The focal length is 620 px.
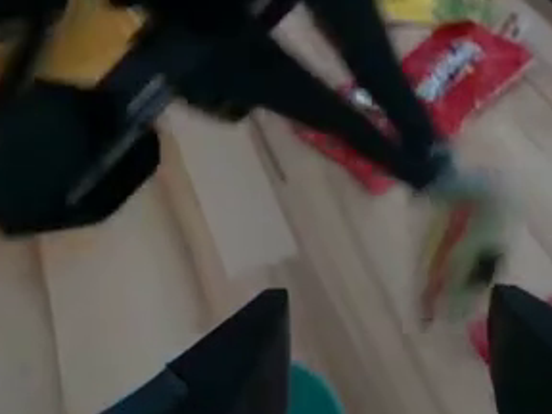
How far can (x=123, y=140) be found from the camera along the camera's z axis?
0.179 meters

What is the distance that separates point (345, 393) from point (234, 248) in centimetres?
10.3

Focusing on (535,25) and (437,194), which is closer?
(437,194)

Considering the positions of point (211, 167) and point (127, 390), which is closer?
point (127, 390)

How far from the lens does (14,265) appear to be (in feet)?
1.178

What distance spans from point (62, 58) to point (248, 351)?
1.343ft

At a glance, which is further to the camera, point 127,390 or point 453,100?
point 453,100

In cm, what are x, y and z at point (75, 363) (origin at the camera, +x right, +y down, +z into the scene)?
(-9.9, 7.8, 31.6)

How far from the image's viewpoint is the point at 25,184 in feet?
0.535

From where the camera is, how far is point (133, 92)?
0.172 meters

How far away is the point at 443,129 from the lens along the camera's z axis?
14.83 inches

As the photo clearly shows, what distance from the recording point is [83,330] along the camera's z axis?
327mm

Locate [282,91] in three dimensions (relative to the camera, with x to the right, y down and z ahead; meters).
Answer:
(0.002, -0.030, 0.162)

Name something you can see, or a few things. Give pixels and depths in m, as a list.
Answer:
- packet (459, 242): 0.159 m

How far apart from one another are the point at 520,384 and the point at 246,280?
25.4cm

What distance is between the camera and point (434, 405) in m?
0.280

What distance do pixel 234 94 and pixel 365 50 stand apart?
3.5 centimetres

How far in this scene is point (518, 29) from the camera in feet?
1.403
